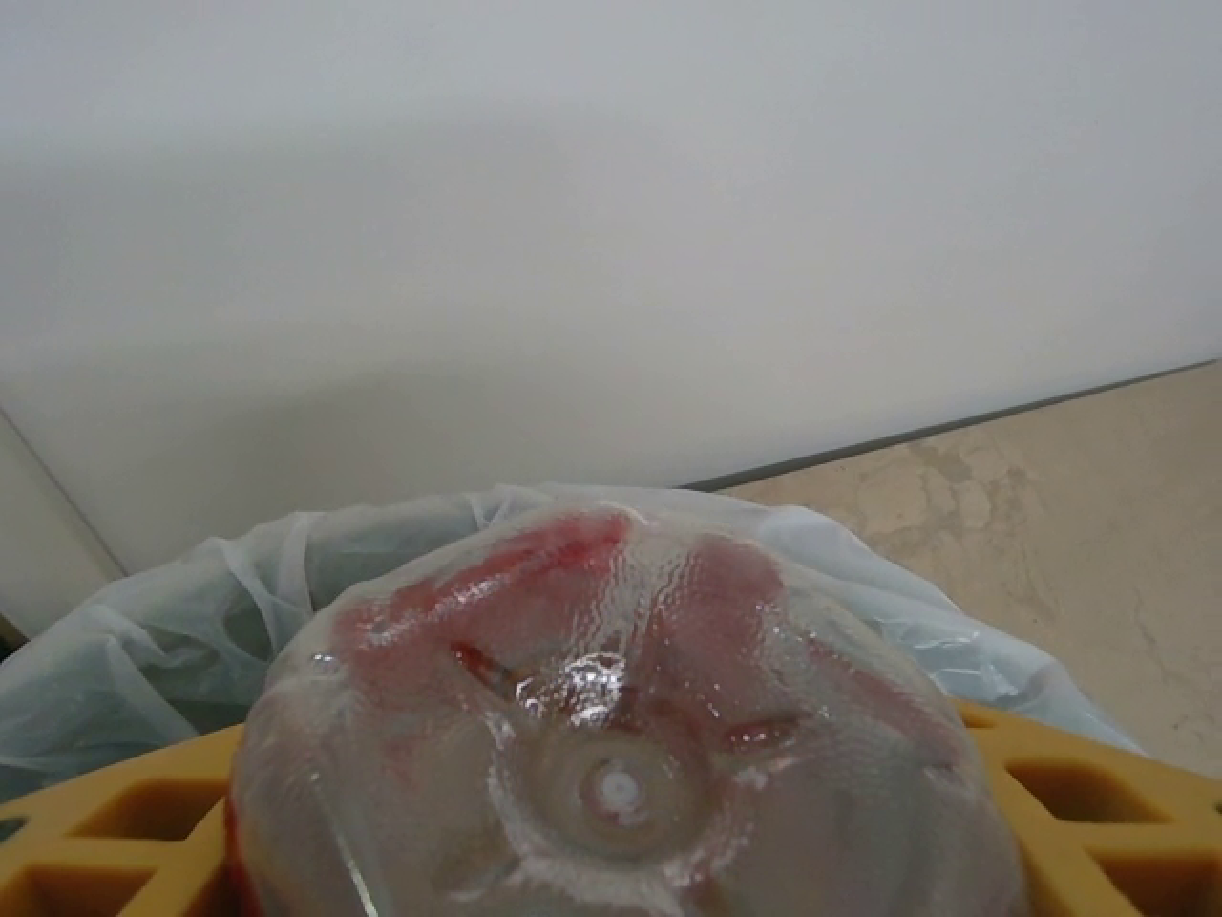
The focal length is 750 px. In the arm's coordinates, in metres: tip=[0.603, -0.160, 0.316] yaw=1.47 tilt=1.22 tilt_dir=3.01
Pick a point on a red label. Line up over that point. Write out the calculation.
Red label: pixel (590, 543)
Where the gripper would land: (609, 725)
Error right in the image ≈ -0.004 m
Error up in the image ≈ 0.005 m
Image right, in the arm's axes = (cos(yaw), sin(yaw)) = (cos(1.47), sin(1.47)) = (0.101, 0.995)
Image up, in the arm's axes = (-sin(yaw), cos(yaw)) = (-0.995, 0.101)
Move = error right × image right + error up × image up = -0.004 × (0.101, 0.995) + 0.005 × (-0.995, 0.101) = (-0.005, -0.003) m
Target = tip + move = (0.603, -0.160) + (-0.005, -0.003) = (0.598, -0.163) m
Length of the move = √((-0.005)² + (-0.003)²) = 0.006 m
Lined up before moving (within 0.02 m)? 0.006 < 0.02, so yes
